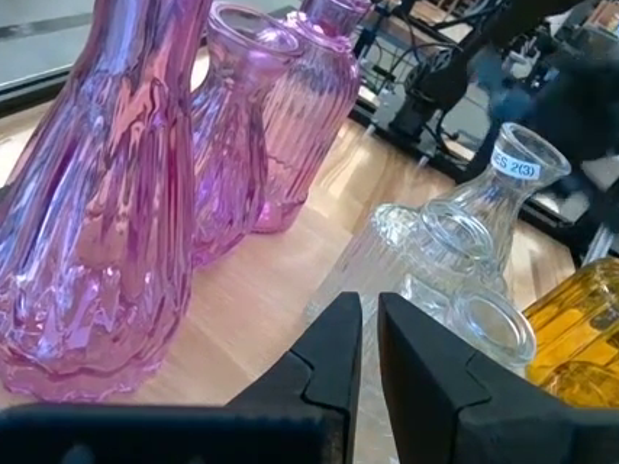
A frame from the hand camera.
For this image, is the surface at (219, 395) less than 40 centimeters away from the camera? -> yes
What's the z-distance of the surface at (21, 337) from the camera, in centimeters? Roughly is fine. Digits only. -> 14
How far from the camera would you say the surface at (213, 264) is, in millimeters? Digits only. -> 232
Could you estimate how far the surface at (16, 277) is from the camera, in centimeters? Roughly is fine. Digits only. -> 13
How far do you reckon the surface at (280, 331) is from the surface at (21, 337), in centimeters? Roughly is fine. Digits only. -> 11
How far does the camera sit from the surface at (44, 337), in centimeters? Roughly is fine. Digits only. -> 14
